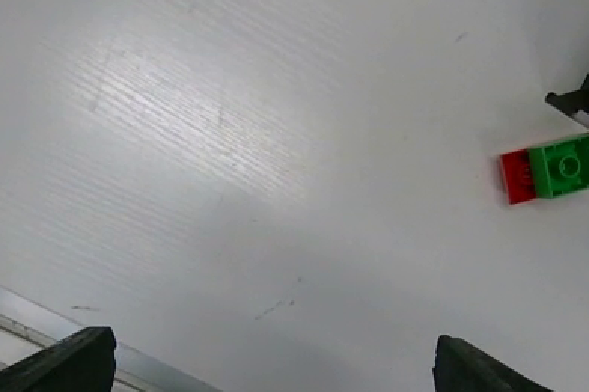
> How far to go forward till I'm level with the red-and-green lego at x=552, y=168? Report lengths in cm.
19.5 cm
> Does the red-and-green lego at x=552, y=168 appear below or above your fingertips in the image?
Above
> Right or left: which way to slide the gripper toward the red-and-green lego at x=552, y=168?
Right
